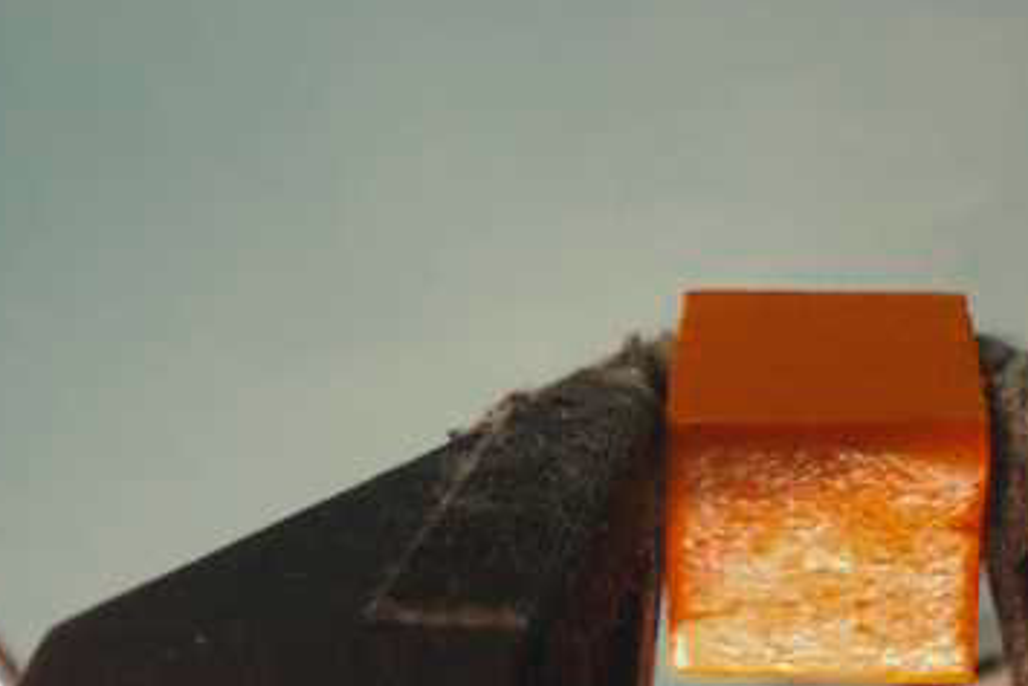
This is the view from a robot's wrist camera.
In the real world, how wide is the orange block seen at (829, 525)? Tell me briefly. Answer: The orange block seen at (829, 525) is approximately 2.2 cm in width.
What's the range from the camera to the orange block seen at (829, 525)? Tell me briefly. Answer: The camera sees the orange block seen at (829, 525) at a depth of 13.2 cm.
